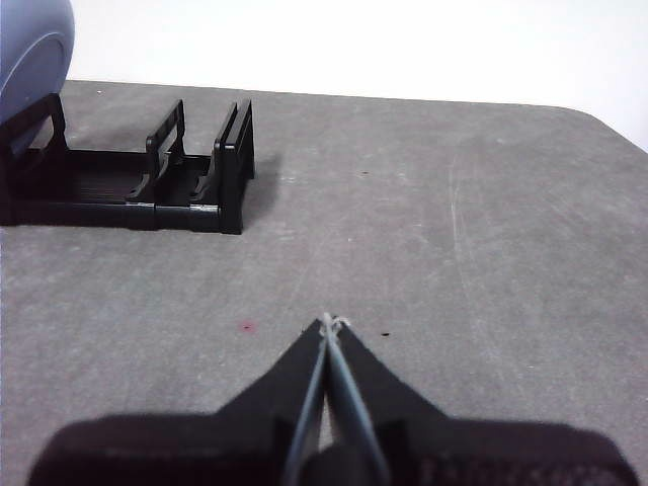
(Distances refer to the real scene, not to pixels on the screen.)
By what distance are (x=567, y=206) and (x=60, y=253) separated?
0.456 meters

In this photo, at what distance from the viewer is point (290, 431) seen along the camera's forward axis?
0.233 ft

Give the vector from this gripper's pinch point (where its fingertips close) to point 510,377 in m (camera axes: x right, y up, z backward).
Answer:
(0.106, -0.055, -0.138)

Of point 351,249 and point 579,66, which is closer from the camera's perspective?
point 351,249

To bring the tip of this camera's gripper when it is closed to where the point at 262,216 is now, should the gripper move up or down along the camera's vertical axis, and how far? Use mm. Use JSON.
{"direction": "up", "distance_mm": 49}

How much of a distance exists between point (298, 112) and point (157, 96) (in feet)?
0.690

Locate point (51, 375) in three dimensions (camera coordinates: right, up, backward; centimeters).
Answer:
(-15.5, -7.4, -25.2)

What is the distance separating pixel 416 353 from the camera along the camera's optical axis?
0.283m

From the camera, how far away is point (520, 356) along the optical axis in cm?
28.6

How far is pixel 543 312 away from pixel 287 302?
180mm

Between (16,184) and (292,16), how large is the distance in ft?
1.516

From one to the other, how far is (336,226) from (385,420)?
1.077 ft

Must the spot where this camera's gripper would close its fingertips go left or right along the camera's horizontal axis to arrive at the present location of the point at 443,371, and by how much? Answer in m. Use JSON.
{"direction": "right", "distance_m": 0.067}

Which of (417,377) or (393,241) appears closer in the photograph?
(417,377)

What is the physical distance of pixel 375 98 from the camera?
0.732m

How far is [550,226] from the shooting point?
42.2 cm

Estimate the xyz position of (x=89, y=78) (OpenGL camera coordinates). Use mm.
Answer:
(-383, 258, -725)

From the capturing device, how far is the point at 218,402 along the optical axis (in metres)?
0.245

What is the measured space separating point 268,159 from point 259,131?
0.089 m

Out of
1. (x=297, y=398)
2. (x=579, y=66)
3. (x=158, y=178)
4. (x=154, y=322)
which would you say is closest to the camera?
(x=297, y=398)

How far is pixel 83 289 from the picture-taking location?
0.313 meters

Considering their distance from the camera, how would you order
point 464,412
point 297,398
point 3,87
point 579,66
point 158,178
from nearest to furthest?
point 297,398
point 464,412
point 3,87
point 158,178
point 579,66

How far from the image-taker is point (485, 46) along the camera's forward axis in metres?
0.693

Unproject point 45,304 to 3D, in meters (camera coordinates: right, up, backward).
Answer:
(-0.187, -0.041, -0.298)

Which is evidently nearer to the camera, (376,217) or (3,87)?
(3,87)

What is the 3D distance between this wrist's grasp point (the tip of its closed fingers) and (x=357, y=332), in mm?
165

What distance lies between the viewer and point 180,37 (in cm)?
69.5
